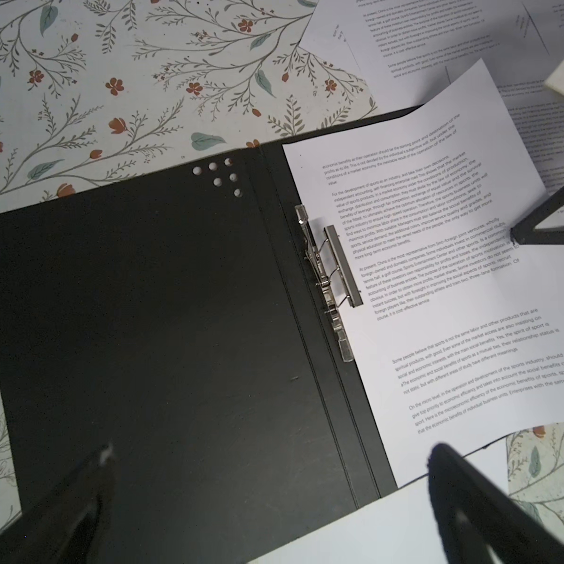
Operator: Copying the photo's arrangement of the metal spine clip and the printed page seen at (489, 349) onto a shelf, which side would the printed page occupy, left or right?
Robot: right
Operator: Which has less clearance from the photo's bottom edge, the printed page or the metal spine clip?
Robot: the printed page
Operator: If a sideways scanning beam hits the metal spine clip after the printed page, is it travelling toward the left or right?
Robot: left
